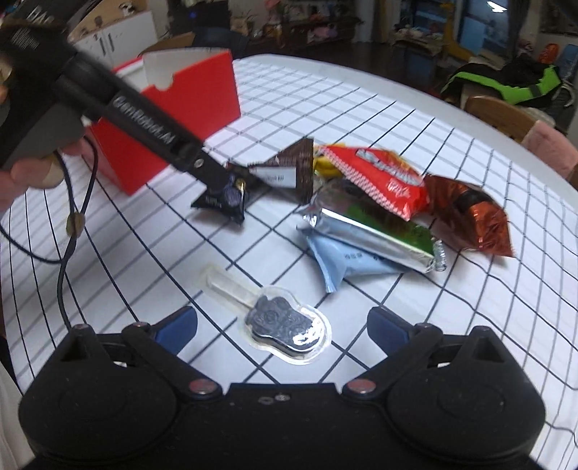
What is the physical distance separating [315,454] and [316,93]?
0.481 meters

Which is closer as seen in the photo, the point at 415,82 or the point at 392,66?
the point at 415,82

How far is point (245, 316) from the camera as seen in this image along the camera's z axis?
0.626ft

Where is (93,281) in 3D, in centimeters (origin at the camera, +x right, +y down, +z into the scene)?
(-18.4, 3.4, 21.1)

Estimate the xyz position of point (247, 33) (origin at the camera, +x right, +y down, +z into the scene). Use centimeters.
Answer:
(-34.8, -204.2, 197.1)

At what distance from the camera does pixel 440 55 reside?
2.304m

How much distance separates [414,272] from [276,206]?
0.139 metres

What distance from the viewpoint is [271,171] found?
0.774ft

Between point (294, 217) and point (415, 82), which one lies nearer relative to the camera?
point (294, 217)

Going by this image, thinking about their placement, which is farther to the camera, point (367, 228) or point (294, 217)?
point (294, 217)

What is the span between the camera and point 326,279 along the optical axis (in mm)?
187

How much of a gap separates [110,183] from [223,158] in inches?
6.21

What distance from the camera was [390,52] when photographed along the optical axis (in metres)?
2.926

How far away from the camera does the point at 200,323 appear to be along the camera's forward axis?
189 mm

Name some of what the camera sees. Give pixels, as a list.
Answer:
- clear-wrapped lollipop (278, 323)

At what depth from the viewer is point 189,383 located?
0.183 ft

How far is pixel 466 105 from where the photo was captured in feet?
1.537

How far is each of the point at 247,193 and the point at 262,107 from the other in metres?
0.218
